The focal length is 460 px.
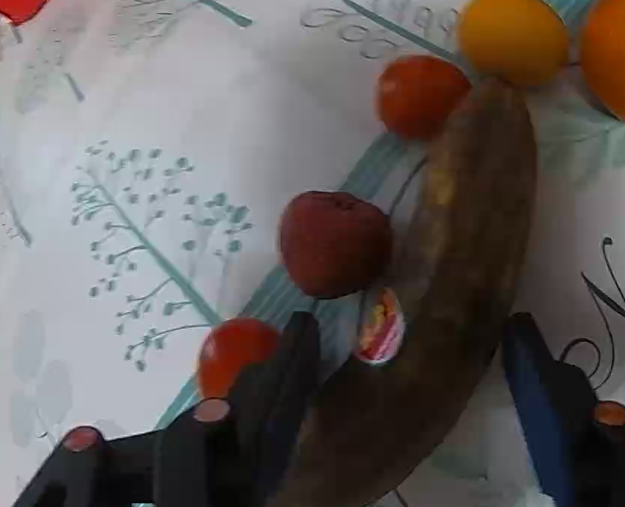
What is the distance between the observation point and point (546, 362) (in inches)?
3.41

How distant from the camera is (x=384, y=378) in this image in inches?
4.10

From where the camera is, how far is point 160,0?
21.9cm

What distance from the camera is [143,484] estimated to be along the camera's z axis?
0.074 m

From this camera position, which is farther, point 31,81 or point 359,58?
point 31,81

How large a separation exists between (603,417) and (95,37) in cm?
30.1

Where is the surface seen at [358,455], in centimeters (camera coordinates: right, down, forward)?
(0.9, 5.0, 10.5)

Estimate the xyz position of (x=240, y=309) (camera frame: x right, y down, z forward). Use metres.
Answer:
(-0.026, 0.020, 0.164)

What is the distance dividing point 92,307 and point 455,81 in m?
0.180

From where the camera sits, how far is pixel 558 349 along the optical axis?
0.390 feet

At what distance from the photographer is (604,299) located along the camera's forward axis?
0.115 meters

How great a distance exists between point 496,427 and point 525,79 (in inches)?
4.18

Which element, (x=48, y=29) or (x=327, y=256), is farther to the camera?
(x=48, y=29)

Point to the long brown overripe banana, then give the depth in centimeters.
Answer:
(468, 271), 10.1 centimeters

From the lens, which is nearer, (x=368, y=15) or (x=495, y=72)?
(x=495, y=72)

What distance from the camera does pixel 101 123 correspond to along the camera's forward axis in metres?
0.217

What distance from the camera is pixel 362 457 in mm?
104

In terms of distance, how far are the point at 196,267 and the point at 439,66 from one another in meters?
0.114
